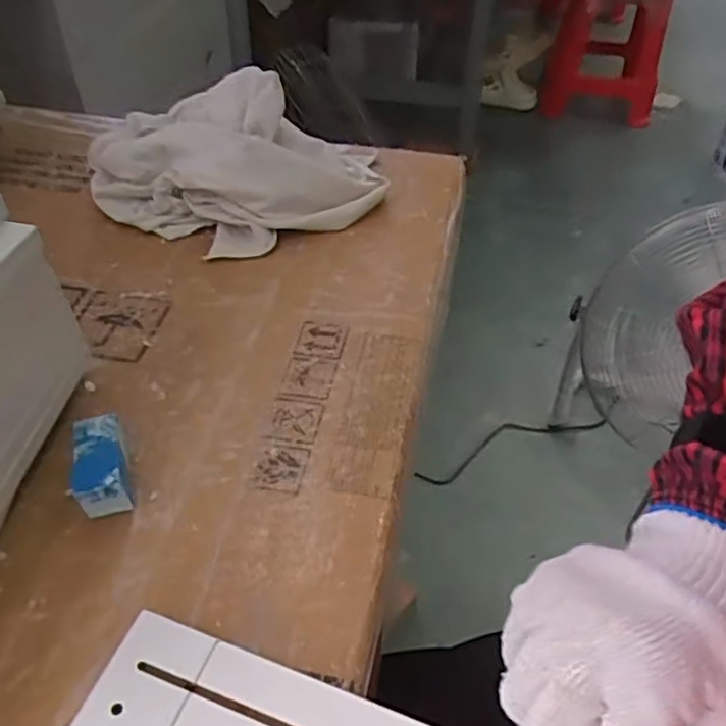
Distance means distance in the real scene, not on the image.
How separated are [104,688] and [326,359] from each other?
0.234m

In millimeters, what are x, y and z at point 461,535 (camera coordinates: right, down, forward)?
(180, 317, 1262)

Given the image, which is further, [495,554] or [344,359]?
[495,554]

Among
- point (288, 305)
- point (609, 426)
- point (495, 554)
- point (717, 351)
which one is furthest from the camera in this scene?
point (609, 426)

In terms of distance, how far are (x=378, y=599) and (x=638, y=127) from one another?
7.699 ft

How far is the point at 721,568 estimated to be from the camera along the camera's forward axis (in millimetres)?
282

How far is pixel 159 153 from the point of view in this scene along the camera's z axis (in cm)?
52.6

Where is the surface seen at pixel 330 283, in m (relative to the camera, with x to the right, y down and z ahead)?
(-0.024, -0.058, 0.507)

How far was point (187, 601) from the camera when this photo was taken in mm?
340

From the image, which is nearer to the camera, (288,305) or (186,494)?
(186,494)

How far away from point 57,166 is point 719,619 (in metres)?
0.584

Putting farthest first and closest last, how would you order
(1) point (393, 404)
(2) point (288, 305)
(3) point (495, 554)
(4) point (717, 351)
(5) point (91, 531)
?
(3) point (495, 554) → (2) point (288, 305) → (1) point (393, 404) → (5) point (91, 531) → (4) point (717, 351)

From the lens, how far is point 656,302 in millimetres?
1203

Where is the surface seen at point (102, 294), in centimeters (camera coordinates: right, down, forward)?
(-18.7, -4.9, 49.5)

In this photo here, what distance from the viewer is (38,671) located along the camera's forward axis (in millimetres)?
315

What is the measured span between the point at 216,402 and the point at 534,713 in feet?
0.838

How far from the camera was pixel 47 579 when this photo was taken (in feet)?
1.135

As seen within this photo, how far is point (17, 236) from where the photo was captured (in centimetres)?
33.8

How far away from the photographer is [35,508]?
37.7 centimetres

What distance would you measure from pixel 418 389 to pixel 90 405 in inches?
8.15

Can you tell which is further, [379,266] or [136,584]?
[379,266]

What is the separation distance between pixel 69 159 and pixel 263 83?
193 mm

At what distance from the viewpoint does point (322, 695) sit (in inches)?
11.67
